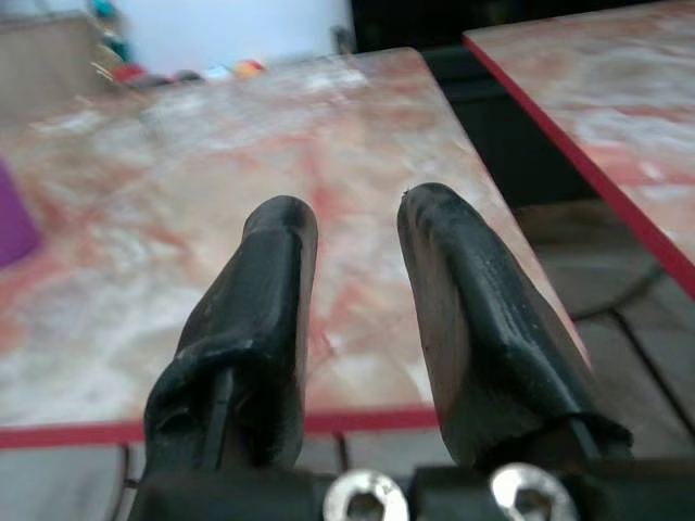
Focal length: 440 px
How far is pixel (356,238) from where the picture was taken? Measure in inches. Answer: 12.8 inches
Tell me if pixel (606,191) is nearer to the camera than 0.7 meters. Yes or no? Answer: yes
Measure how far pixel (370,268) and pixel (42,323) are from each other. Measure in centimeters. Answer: 22.4 centimeters
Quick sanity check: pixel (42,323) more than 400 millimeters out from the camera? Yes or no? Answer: no
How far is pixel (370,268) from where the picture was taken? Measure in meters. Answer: 0.292 meters
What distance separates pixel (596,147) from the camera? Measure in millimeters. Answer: 373 millimeters
